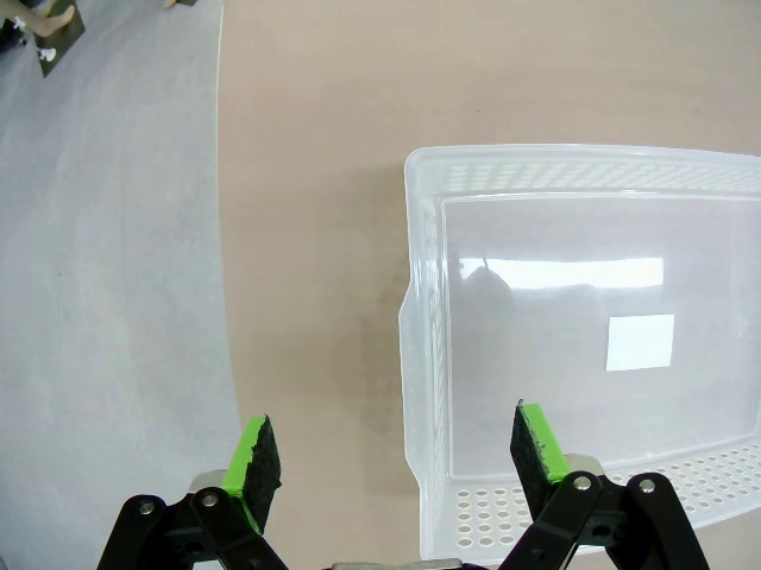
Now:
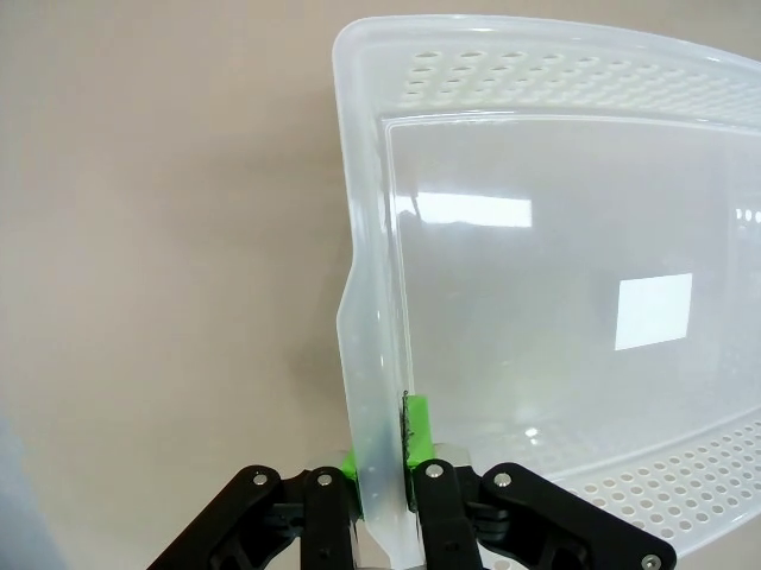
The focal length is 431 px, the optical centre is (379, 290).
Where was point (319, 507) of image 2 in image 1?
on the gripper
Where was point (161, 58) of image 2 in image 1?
[539, 87]
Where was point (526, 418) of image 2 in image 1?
out of view
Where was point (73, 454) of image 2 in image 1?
[384, 476]
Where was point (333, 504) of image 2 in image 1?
on the gripper
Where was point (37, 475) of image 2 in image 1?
[303, 512]
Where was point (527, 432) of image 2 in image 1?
out of view
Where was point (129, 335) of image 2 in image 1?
[508, 335]
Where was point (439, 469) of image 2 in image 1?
on the gripper
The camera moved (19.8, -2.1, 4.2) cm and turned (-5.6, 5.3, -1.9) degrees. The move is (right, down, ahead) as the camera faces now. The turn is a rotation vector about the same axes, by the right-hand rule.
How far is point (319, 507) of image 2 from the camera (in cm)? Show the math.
Same point in image 1: it moves with the camera, so can't triangulate
Estimated depth ≈ 9.7 cm
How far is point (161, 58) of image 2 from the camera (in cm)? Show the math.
Same point in image 1: (539, 87)
Lens distortion: too large to triangulate
Estimated depth ≈ 18.6 cm
